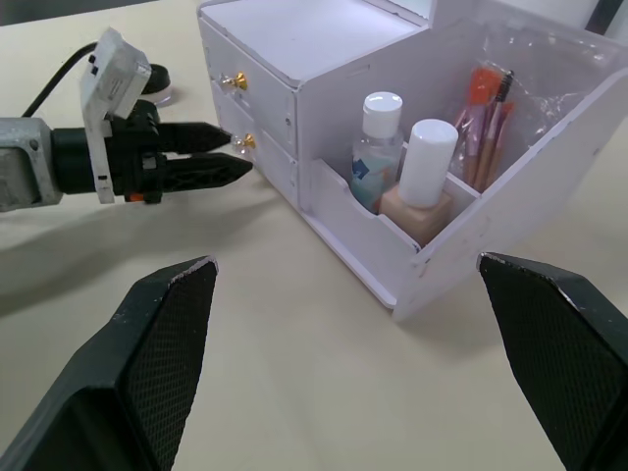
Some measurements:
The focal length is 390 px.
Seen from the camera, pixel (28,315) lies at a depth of 26.4 cm.
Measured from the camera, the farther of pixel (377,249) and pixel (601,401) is pixel (377,249).
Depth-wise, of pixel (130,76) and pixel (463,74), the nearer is pixel (130,76).
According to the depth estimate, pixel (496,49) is 30.0 cm from the camera.
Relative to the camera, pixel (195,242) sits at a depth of 30.8 cm.
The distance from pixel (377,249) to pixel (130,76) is 19.0 cm.
